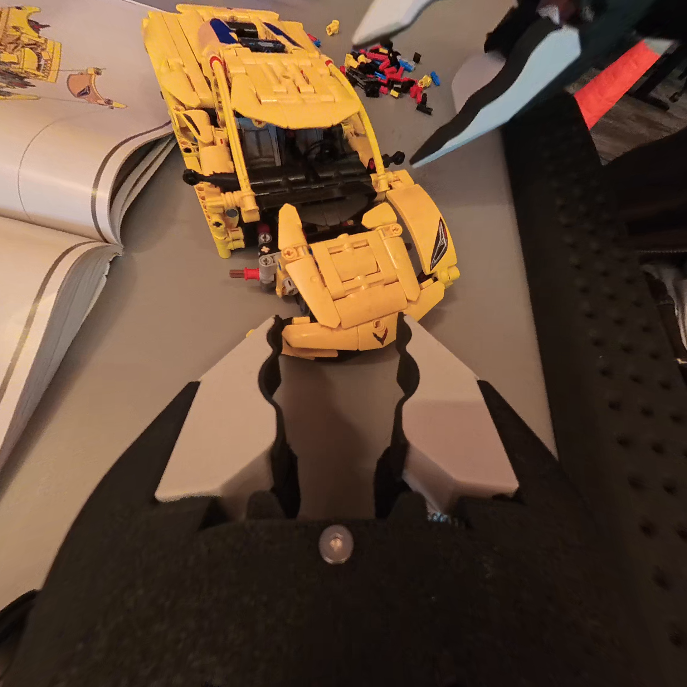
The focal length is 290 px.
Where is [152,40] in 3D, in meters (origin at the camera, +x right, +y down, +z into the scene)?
(-0.115, -0.183, 0.174)

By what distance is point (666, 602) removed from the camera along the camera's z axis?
138mm

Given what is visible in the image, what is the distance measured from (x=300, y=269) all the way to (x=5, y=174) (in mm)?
150

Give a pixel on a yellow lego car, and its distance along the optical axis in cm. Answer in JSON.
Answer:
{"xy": [297, 92], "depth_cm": 15.0}

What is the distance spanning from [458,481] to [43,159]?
0.226 metres

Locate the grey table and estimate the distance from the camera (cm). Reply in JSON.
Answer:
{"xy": [167, 353], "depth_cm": 15.2}

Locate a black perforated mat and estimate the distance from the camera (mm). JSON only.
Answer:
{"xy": [613, 334], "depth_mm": 200}

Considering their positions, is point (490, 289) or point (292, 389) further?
point (490, 289)

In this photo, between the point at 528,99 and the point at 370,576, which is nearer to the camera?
the point at 370,576

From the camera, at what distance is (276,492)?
13.9cm

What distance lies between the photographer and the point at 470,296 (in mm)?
213

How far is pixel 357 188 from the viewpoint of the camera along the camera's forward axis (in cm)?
16.6

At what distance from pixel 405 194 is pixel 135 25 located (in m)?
0.291

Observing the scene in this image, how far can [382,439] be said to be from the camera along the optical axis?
6.26 inches

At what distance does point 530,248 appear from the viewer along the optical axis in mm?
236

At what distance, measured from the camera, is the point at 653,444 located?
0.561 ft

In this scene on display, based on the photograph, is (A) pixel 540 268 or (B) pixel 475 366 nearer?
(B) pixel 475 366

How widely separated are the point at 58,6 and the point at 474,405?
424mm

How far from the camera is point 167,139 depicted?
197 millimetres

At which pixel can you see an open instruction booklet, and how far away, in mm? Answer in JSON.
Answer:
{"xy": [55, 148], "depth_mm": 145}

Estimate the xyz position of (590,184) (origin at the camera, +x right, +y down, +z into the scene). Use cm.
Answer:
(23.0, -14.9, 26.9)
